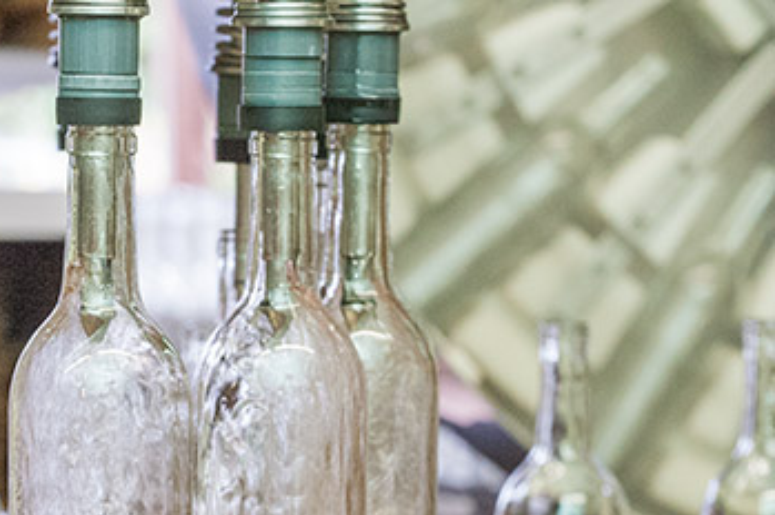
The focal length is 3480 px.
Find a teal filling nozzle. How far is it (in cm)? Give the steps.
Location: (98, 69)
Opposite edges: (96, 123), (101, 16)
Size in the image = √((101 - 96)² + (123 - 16)²) = 107 px
Actual size ≈ 4.3 cm
Depth = focal length · actual size / size in the image = 3480 · 4.3 / 107 = 139.9 cm
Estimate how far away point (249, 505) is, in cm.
147.2
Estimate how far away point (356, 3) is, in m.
1.543
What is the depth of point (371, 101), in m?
1.554
